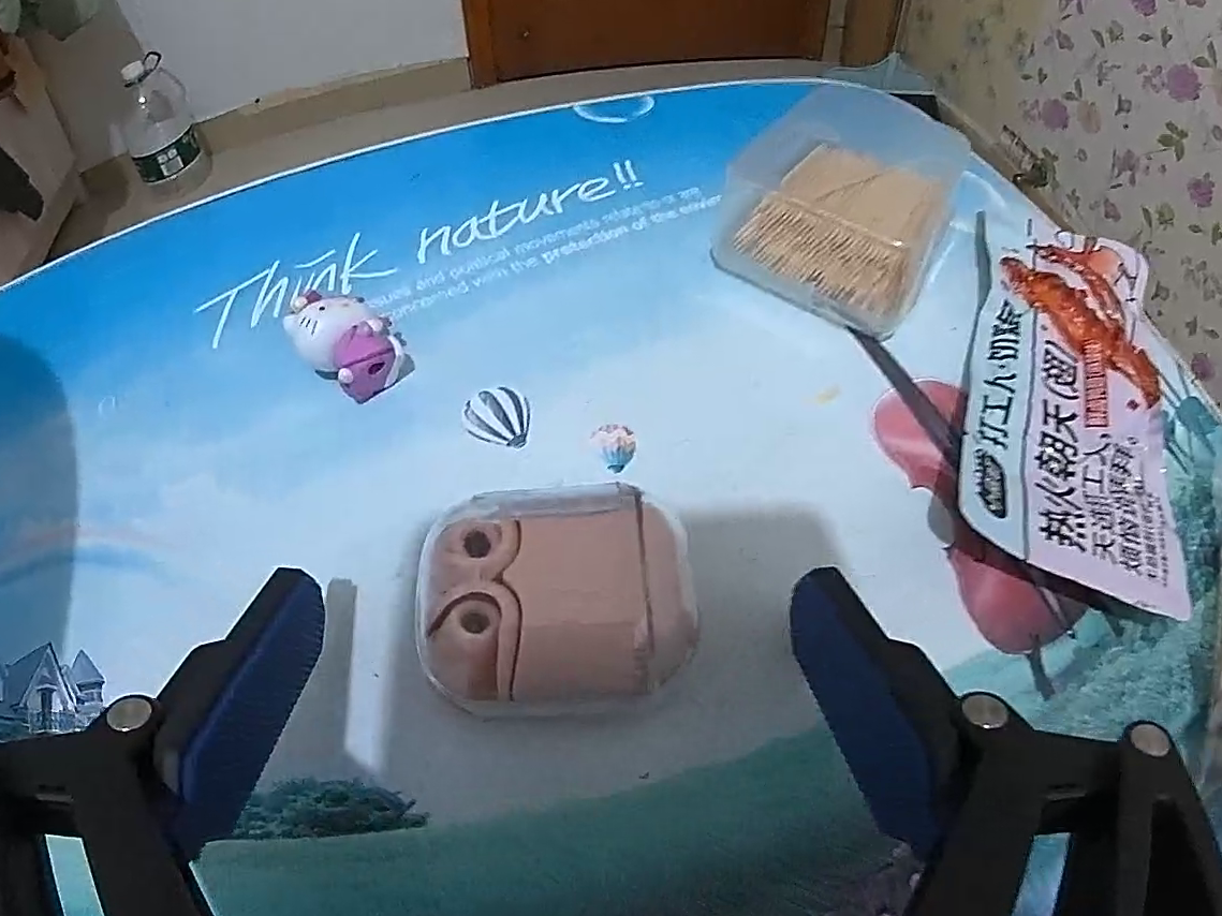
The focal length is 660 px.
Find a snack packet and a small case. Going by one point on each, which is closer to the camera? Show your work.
Snack packet: at (1086, 419), depth ≈ 13.9 cm
Small case: at (560, 596), depth ≈ 10.2 cm
Comparison: 10.2 < 13.9
Answer: small case
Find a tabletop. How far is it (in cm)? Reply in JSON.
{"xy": [152, 419], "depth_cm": 16.7}
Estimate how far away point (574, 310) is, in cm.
18.3
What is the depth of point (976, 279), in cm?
18.6
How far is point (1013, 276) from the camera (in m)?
0.177
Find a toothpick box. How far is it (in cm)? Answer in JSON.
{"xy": [839, 216], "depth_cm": 19.2}
